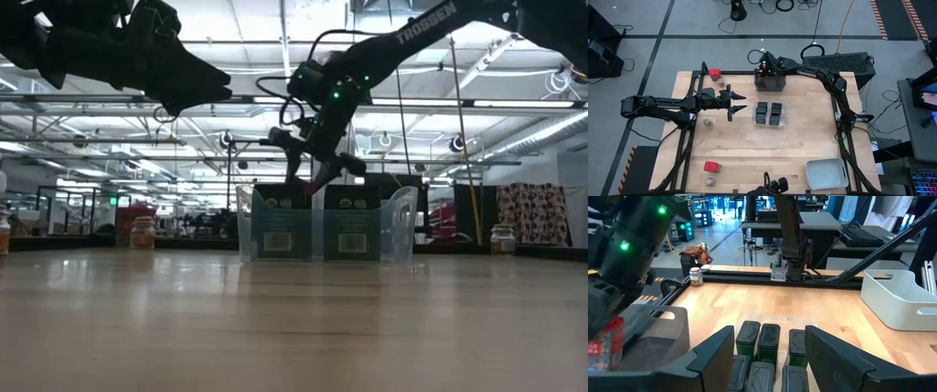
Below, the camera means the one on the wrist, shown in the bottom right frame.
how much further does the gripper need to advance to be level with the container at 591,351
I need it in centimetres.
11.1 centimetres
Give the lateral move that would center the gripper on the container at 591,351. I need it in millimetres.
217 millimetres left
